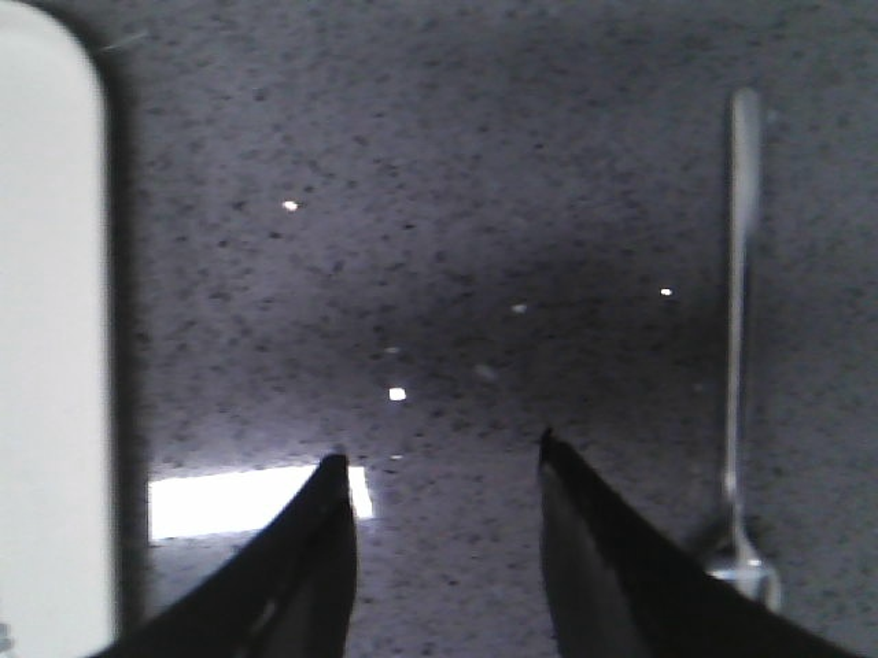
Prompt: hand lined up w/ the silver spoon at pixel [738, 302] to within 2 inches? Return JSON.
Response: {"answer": false}

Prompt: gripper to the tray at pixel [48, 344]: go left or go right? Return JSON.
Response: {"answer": "left"}

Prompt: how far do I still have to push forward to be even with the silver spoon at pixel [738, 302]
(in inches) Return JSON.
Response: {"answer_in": 4.2}

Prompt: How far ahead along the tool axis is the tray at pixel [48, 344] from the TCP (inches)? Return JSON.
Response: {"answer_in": 3.5}

